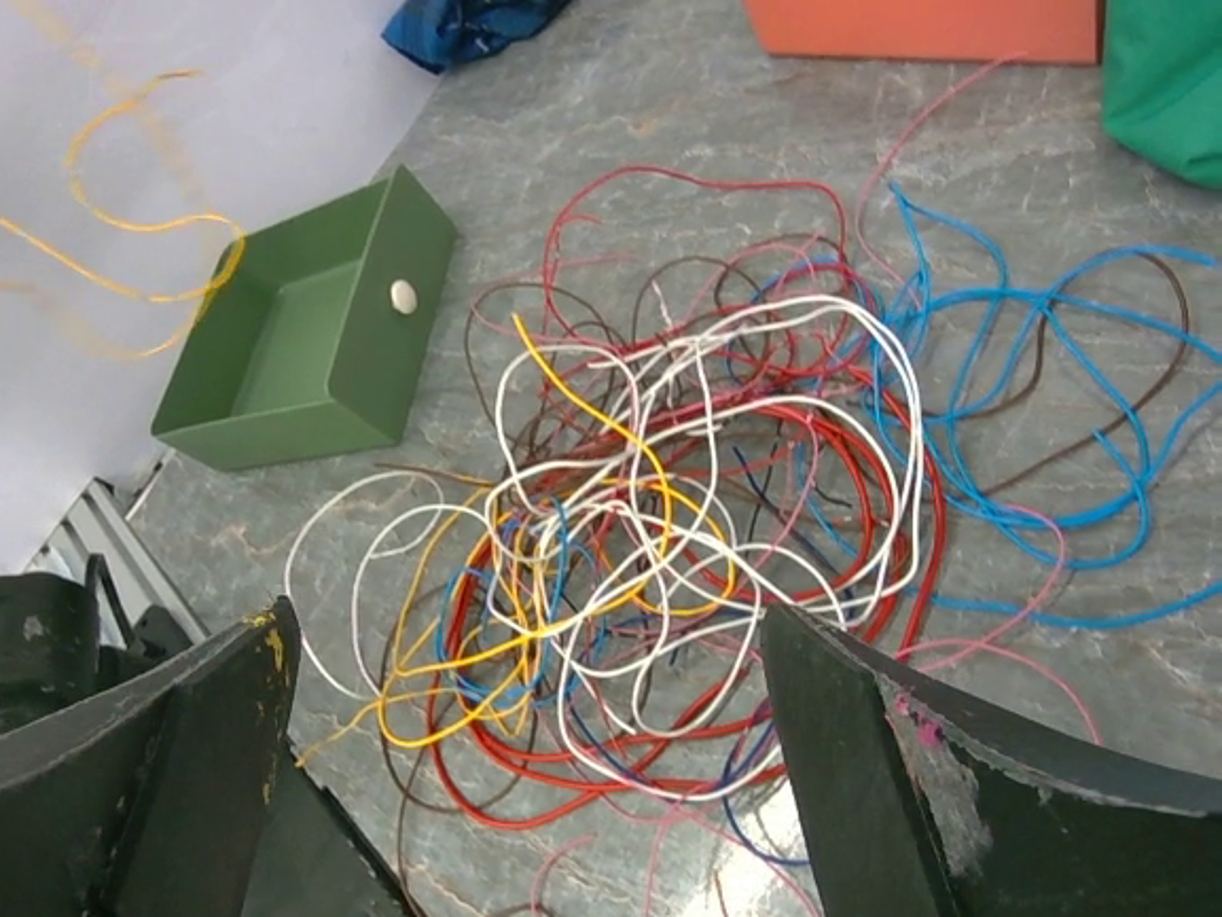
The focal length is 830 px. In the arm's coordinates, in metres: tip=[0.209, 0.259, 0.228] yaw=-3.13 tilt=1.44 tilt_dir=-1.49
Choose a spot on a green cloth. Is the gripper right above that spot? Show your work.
Green cloth: at (1163, 43)
Spot straight below the gripper: (833, 825)
Gap right in the picture ≈ 0.192 m
Gap up in the picture ≈ 0.257 m
Picture right, in the arm's axes = (cos(yaw), sin(yaw)) = (cos(-3.13), sin(-3.13)) = (-1.000, -0.012)
Picture up, in the arm's axes = (-sin(yaw), cos(yaw)) = (0.012, -1.000)
Move = gap right · picture right + gap up · picture up = 0.192 · (-1.000, -0.012) + 0.257 · (0.012, -1.000) = (-0.189, -0.259) m
Goal = tip + move = (0.209, 0.259) + (-0.189, -0.259) = (0.020, 0.000) m
Distance to move = √((-0.189)² + (-0.259)²) = 0.321 m
Lined up (within 0.02 m)? 0.321 ≥ 0.02, so no
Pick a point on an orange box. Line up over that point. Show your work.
Orange box: at (837, 37)
Spot straight below the gripper: (833, 825)
Gap right in the picture ≈ 0.091 m
Gap up in the picture ≈ 0.399 m
Picture right, in the arm's axes = (cos(yaw), sin(yaw)) = (cos(-3.13), sin(-3.13)) = (-1.000, -0.012)
Picture up, in the arm's axes = (-sin(yaw), cos(yaw)) = (0.012, -1.000)
Move = gap right · picture right + gap up · picture up = 0.091 · (-1.000, -0.012) + 0.399 · (0.012, -1.000) = (-0.086, -0.400) m
Goal = tip + move = (0.209, 0.259) + (-0.086, -0.400) = (0.123, -0.141) m
Distance to move = √((-0.086)² + (-0.400)²) = 0.409 m
Lined up to begin with (within 0.02 m)? 0.409 ≥ 0.02, so no
